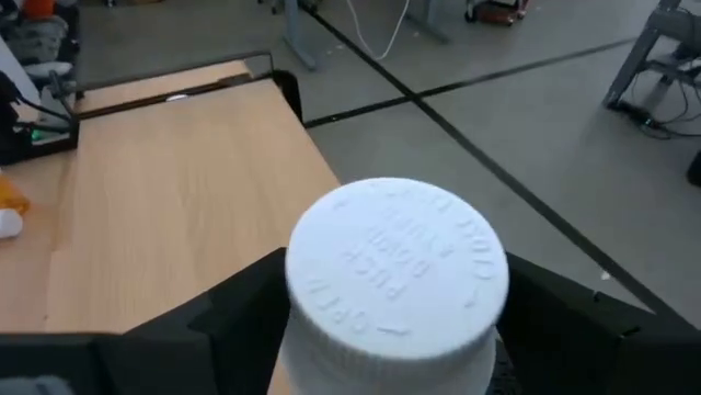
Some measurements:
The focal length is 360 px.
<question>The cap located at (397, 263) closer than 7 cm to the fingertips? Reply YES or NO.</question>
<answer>YES</answer>
